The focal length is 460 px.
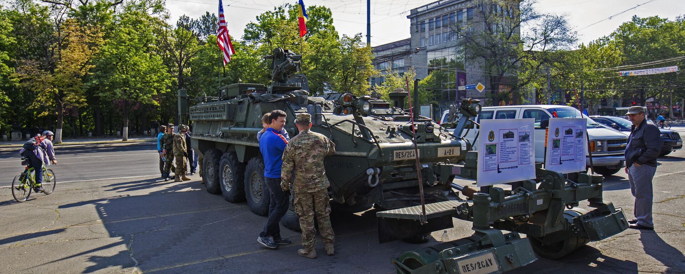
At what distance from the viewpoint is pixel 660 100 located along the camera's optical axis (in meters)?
61.4

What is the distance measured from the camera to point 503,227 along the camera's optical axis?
5105 mm

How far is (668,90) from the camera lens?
57.7 meters

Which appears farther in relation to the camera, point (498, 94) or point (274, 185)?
point (498, 94)

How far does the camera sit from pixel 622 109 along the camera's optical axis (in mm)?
31578

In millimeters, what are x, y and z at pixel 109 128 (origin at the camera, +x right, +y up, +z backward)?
(-23185, 835, -45500)

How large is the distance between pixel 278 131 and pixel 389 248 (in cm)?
214

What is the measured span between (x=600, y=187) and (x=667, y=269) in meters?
1.07

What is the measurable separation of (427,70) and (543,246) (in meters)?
54.9

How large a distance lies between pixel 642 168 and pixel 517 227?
9.42ft

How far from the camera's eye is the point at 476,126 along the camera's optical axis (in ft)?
27.5

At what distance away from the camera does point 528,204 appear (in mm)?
4551

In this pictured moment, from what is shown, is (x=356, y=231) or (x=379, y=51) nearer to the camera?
(x=356, y=231)

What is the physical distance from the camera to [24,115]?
37062 millimetres

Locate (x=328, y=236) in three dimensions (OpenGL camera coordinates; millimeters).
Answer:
(-178, -1222, -5641)

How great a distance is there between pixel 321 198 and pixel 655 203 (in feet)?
21.6

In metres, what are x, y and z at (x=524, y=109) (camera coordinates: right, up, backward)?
(4.80, 0.73, -12.05)

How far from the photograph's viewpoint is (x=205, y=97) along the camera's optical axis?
11977 millimetres

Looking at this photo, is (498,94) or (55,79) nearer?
(55,79)

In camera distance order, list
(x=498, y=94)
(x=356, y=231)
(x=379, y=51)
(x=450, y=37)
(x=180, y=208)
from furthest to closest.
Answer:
1. (x=379, y=51)
2. (x=450, y=37)
3. (x=498, y=94)
4. (x=180, y=208)
5. (x=356, y=231)

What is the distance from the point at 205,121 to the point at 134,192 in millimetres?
2308

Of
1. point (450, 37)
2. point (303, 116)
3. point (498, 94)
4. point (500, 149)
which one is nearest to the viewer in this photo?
point (500, 149)

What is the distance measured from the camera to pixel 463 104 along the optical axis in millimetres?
7012
